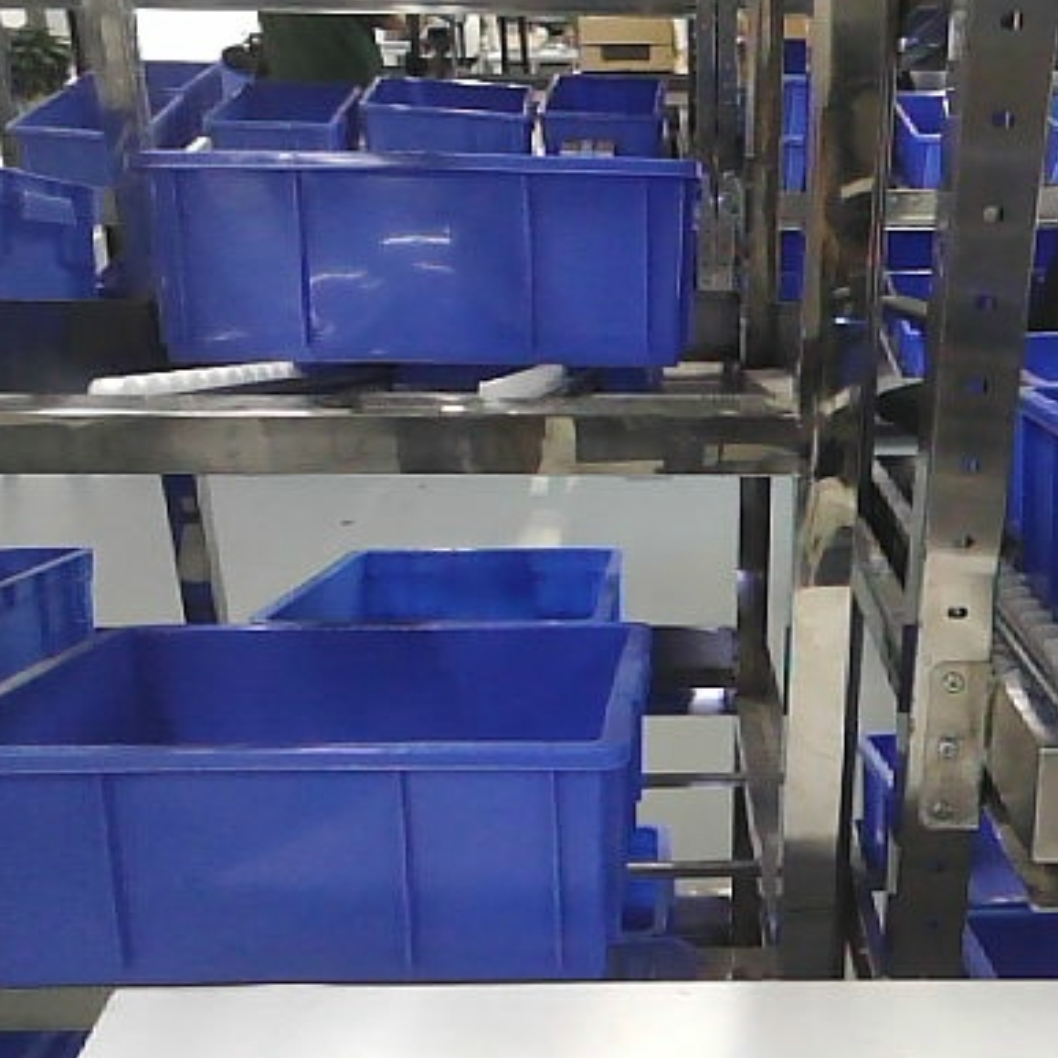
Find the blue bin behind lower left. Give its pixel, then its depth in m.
(437, 582), 1.615 m
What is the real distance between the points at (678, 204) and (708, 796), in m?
1.33
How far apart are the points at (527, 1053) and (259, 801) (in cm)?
25.4
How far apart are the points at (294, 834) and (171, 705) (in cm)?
39.7
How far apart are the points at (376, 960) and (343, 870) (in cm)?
6.8
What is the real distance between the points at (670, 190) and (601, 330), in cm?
13.0
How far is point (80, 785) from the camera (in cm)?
88.8
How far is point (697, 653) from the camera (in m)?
1.67
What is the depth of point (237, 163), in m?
1.13
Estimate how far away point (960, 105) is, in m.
0.73
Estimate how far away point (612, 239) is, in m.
1.14
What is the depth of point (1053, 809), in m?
0.77
